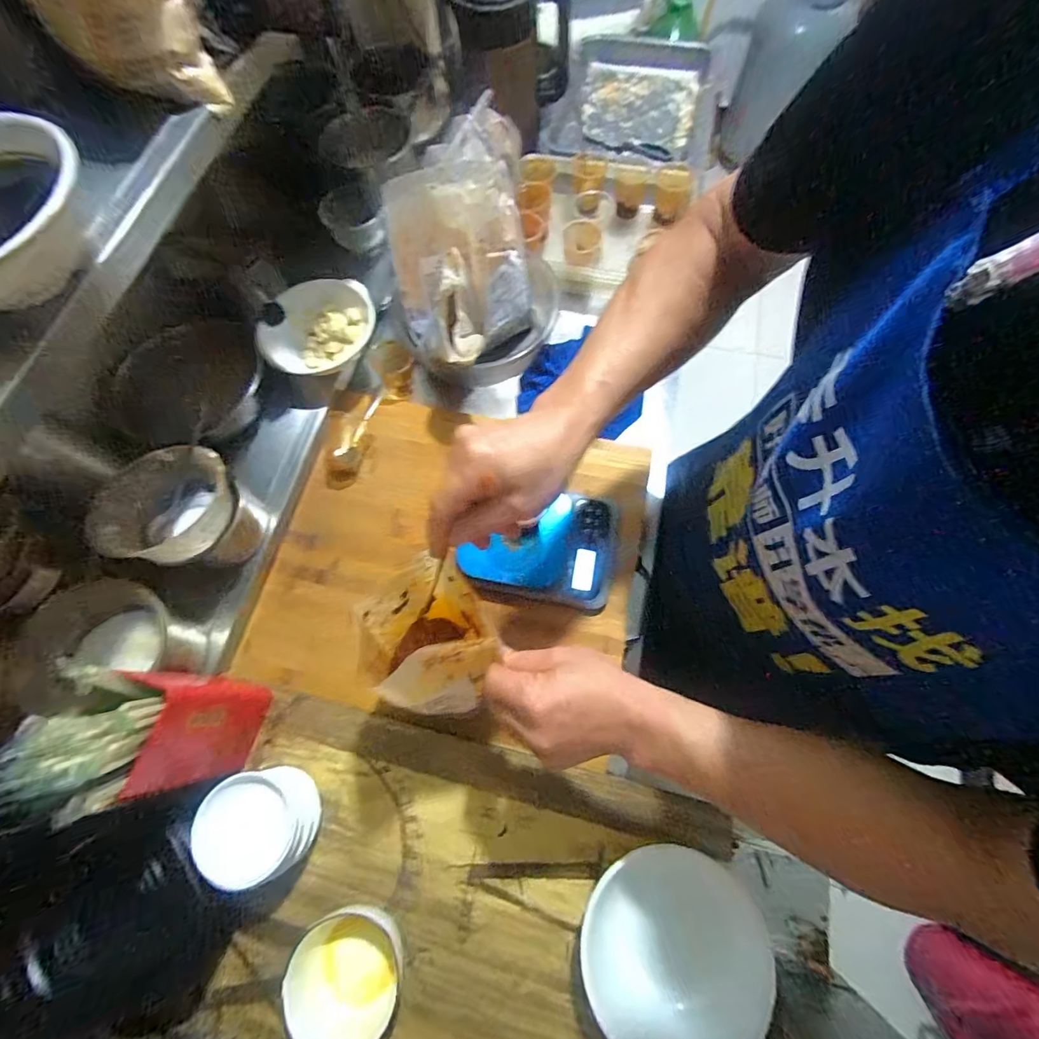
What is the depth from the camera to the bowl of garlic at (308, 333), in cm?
70.5
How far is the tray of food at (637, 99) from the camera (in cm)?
97.0
